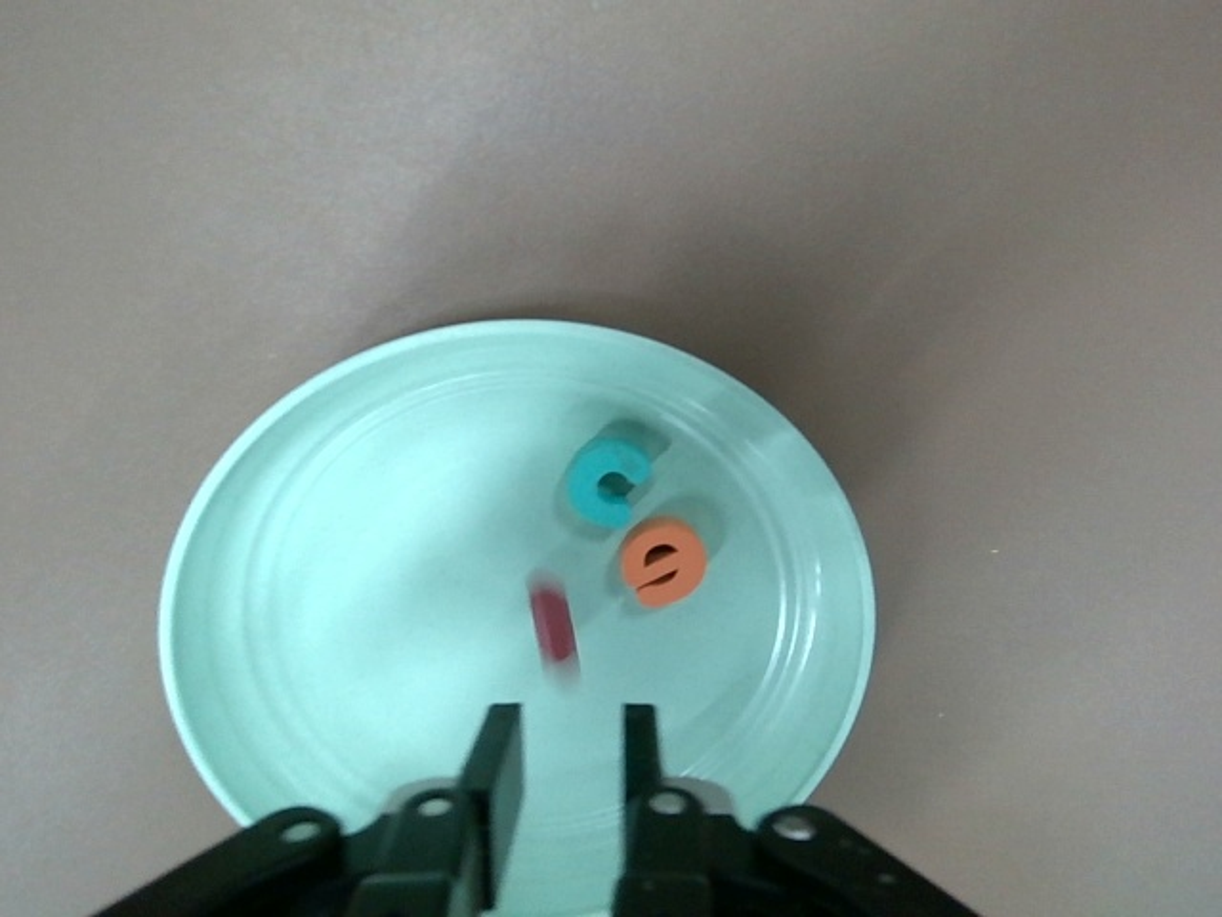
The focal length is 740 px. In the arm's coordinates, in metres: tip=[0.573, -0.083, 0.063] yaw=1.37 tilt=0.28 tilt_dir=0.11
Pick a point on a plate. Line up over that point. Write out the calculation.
Plate: at (363, 543)
Spot straight below the gripper: (563, 606)
Gap right in the picture ~ -0.055 m
Gap up in the picture ~ 0.025 m
Picture right, in the arm's axes = (cos(yaw), sin(yaw)) = (cos(1.37), sin(1.37)) = (0.199, 0.980)
Picture up, in the arm's axes = (-sin(yaw), cos(yaw)) = (-0.980, 0.199)
Move = gap right * picture right + gap up * picture up = -0.055 * (0.199, 0.980) + 0.025 * (-0.980, 0.199) = (-0.035, -0.049) m
New position = tip + move = (0.573, -0.083) + (-0.035, -0.049) = (0.538, -0.132) m
Length of the move = sqrt((-0.035)**2 + (-0.049)**2) = 0.060 m
Already lined up (within 0.02 m)? 0.060 >= 0.02, so no
